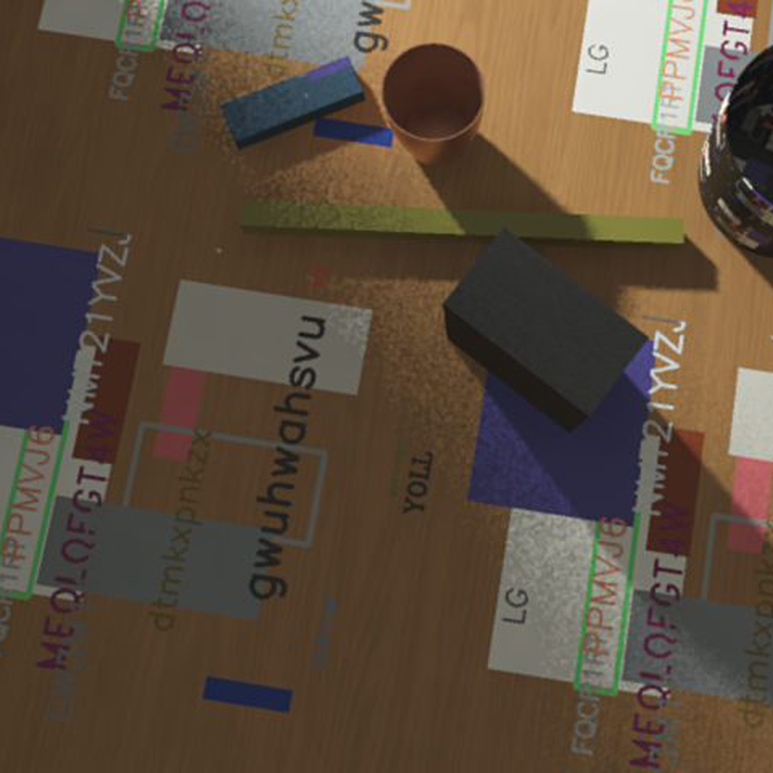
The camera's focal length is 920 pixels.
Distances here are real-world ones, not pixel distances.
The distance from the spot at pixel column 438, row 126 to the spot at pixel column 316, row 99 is 3.4 in.
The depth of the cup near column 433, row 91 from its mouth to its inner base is 2.6 in.
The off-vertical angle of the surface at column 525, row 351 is 89°.
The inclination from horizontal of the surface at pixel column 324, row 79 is 0°.
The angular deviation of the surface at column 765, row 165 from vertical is 90°.
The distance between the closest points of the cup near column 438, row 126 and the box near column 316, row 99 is 1.2 in.
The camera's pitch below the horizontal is 80°.
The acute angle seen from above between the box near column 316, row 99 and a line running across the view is 22°.
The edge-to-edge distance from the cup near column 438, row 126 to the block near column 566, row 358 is 3.0 in.
